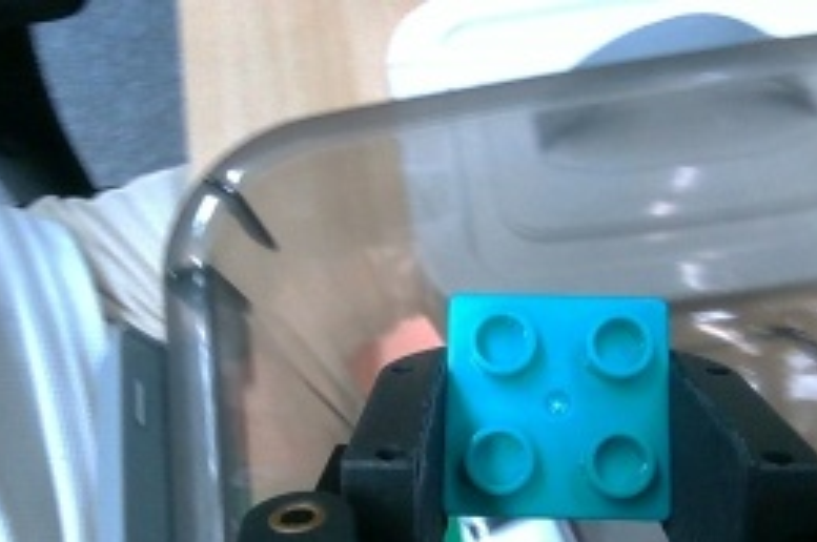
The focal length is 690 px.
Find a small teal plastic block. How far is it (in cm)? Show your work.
Position in the image: (556, 445)
Edge pixels: (556, 297), (556, 518)
Size in the image = 518 - 297 = 221 px
Physical size ≈ 3.4 cm
Depth = focal length * physical size / size in the image = 690 * 3.4 / 221 = 10.6 cm
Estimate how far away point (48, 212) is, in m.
0.368
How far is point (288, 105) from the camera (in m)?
0.315
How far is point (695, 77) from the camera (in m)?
0.163
